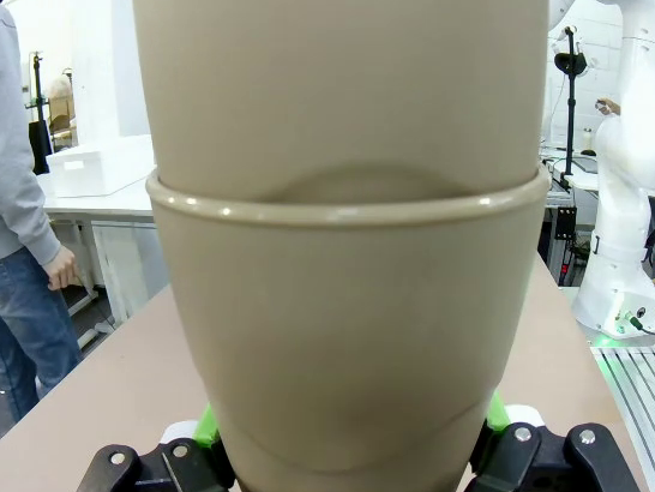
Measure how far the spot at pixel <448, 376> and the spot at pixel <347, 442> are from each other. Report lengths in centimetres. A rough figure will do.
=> 2
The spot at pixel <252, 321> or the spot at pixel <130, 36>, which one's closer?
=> spot at pixel <252, 321>
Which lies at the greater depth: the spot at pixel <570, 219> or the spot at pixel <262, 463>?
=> spot at pixel <570, 219>
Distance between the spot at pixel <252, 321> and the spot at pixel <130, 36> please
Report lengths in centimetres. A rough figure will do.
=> 209
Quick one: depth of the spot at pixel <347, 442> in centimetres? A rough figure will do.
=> 8
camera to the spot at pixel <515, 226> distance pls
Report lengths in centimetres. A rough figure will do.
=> 6
